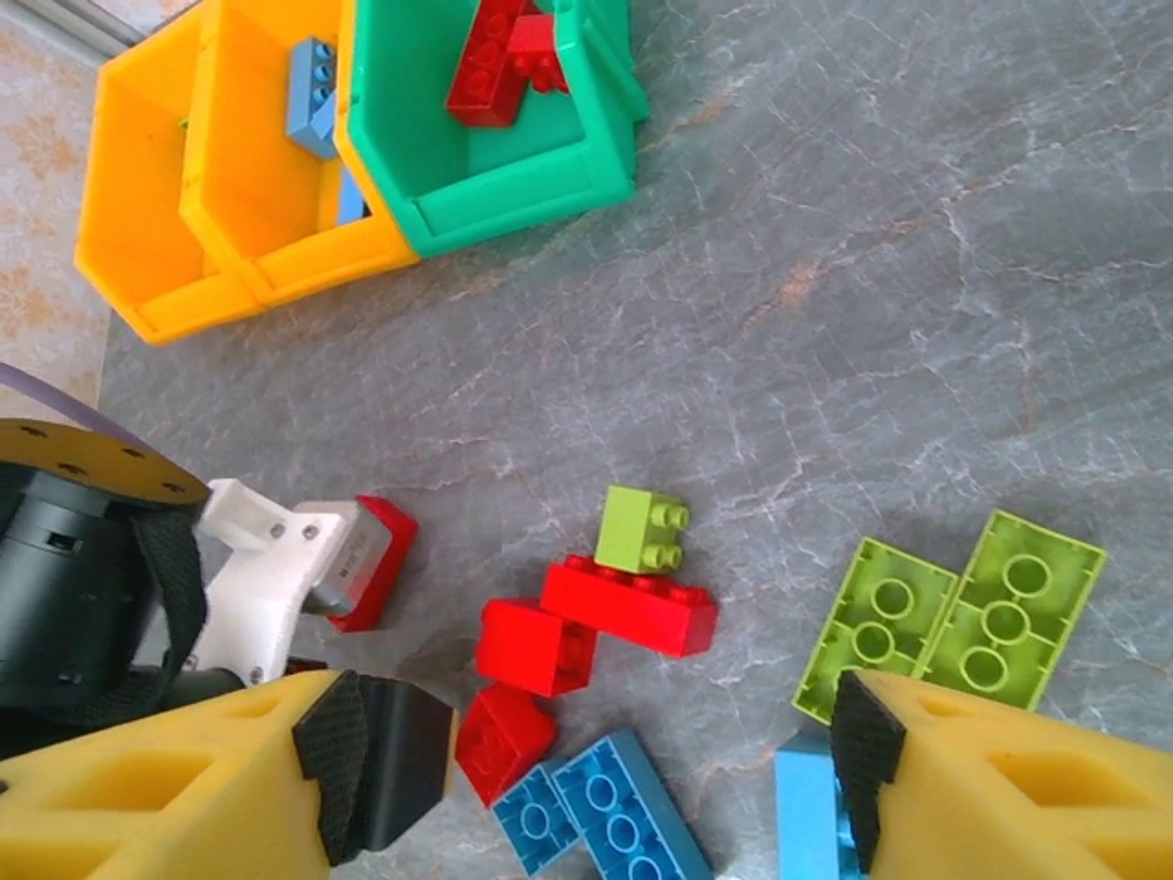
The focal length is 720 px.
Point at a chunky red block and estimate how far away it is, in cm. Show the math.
Pixel: (669, 618)
Edges: (546, 578), (714, 631)
Apparent size = sqrt((714 - 546)**2 + (631 - 578)**2) = 176 px
Actual size ~ 7.0 cm
Distance from the camera = focal length * actual size / apparent size = 720 * 7.0 / 176 = 28.6 cm
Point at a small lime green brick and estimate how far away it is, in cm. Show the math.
Pixel: (646, 521)
Edges: (635, 573), (651, 492)
Apparent size = sqrt((651 - 635)**2 + (573 - 492)**2) = 83 px
Actual size ~ 3.1 cm
Distance from the camera = focal length * actual size / apparent size = 720 * 3.1 / 83 = 26.9 cm
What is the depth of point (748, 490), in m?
0.290
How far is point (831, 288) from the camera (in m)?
0.287
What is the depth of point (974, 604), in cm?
22.8
